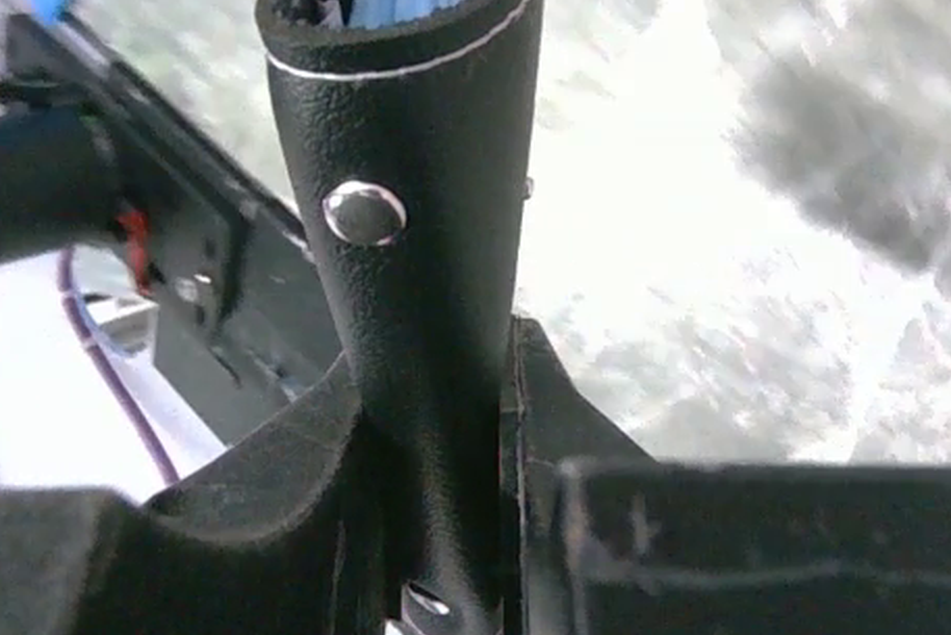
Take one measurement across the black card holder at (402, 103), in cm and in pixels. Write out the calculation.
Actual size ~ 2.2 cm
Opposite edges: (295, 189), (521, 206)
Apparent size = sqrt((521 - 295)**2 + (206 - 189)**2) = 227 px
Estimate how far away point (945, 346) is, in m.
0.193
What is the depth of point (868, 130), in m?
0.194
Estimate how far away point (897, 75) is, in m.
0.187
